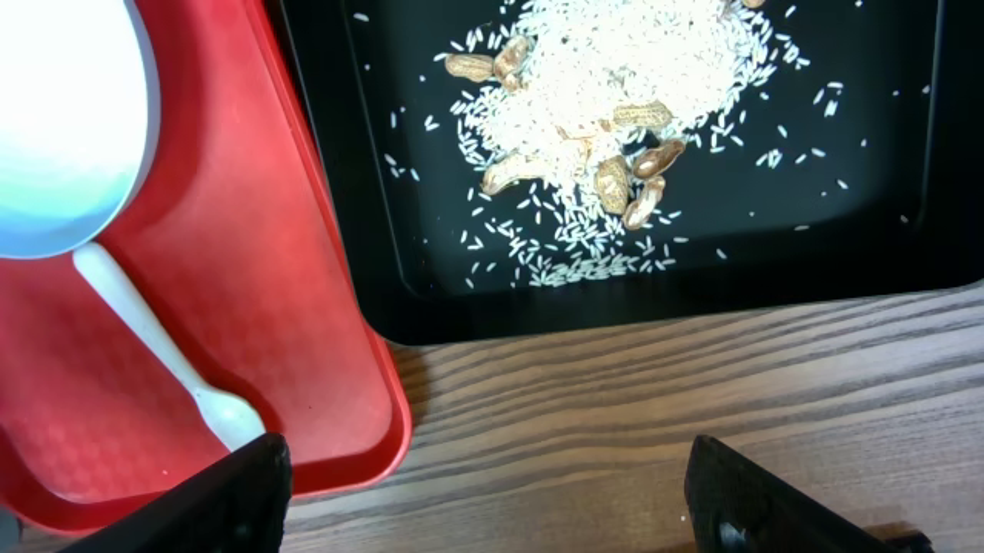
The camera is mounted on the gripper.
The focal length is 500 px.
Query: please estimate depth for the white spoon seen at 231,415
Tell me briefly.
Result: Approximately 29.0 centimetres.
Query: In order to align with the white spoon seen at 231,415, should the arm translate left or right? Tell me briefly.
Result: Looks like left.
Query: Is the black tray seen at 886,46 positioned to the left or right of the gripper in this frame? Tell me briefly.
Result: Easy: right.
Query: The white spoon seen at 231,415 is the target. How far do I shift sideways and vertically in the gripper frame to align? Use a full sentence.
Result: Move the gripper 15.1 centimetres to the left and 12.4 centimetres down.
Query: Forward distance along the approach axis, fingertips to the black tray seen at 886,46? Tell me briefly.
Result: About 15.6 centimetres along the axis.
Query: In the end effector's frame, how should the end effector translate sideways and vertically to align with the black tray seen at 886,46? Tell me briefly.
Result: Shift 16.5 centimetres to the right and 7.3 centimetres up.
